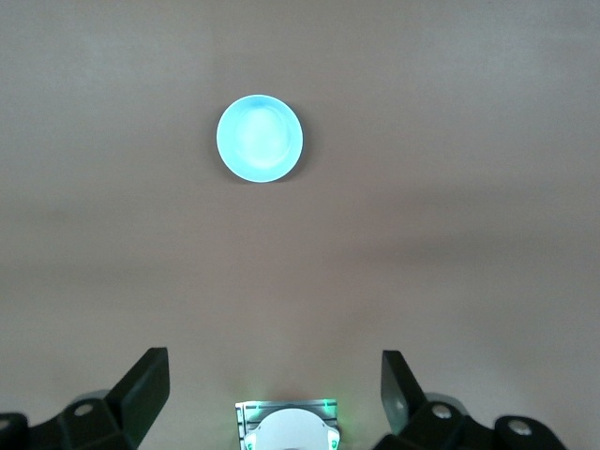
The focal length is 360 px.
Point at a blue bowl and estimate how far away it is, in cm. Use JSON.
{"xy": [259, 130], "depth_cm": 54.6}
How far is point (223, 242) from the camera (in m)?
0.60
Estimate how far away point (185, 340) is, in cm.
65.5
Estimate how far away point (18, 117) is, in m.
0.53
